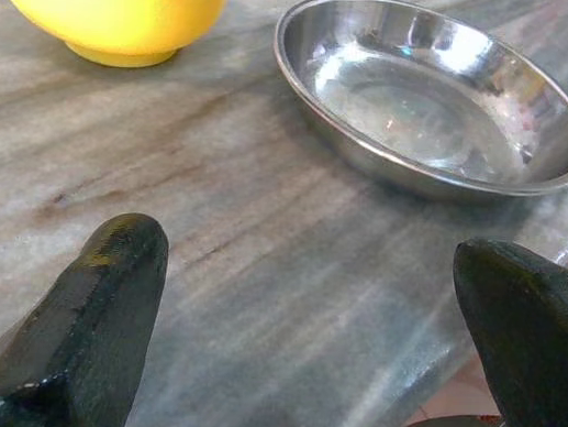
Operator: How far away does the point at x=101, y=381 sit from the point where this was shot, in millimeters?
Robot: 65 millimeters
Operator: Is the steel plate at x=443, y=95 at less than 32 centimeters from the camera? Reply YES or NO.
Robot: YES
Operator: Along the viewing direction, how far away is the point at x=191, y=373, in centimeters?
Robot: 11.8 centimeters
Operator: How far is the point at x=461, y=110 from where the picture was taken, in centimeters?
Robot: 24.1 centimeters
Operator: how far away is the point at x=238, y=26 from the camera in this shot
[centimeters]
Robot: 24.7 centimeters
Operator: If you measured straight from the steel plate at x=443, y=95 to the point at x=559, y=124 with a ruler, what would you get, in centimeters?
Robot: 5.9 centimeters
